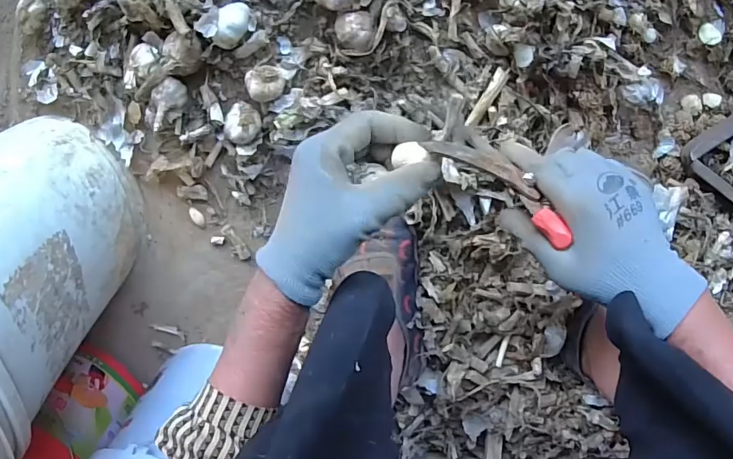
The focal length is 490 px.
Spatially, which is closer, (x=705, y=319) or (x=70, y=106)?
(x=705, y=319)

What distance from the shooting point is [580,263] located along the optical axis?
315 mm

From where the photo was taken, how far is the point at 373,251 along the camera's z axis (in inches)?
20.07

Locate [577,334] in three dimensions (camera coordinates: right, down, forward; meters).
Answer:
(0.220, 0.110, 0.474)

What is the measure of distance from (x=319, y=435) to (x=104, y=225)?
1.379 ft

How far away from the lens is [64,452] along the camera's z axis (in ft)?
1.801

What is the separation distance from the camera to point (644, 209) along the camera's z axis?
31.4cm

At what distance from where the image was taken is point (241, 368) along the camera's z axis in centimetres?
32.3

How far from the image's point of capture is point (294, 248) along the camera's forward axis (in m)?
0.319

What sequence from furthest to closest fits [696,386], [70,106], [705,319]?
1. [70,106]
2. [705,319]
3. [696,386]

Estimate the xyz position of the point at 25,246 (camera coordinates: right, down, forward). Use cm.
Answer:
(-32.6, 1.3, 38.3)

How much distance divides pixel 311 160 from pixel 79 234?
313 millimetres

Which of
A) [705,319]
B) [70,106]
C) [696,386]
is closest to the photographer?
[696,386]

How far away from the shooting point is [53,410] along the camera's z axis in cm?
60.2

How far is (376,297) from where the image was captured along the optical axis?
34.0cm

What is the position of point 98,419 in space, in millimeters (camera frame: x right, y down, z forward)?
(-421, 280, 632)

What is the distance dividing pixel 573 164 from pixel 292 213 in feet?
0.677

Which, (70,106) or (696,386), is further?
(70,106)

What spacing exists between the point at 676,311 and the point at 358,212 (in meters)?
0.232

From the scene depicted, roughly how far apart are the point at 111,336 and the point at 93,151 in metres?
0.338

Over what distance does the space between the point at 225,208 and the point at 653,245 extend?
17.94 inches

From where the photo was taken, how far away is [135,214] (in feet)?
1.926
